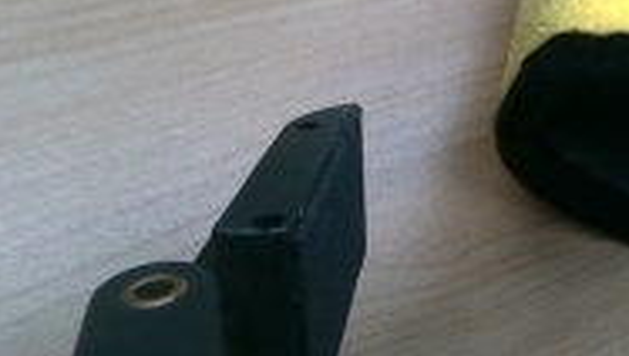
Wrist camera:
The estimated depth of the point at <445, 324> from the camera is 5 inches.
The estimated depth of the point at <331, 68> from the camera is 6 inches.
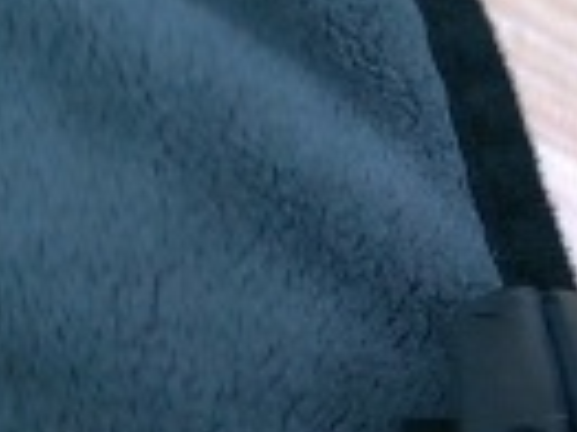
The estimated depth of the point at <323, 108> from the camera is 4 inches.
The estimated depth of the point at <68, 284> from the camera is 4 inches.
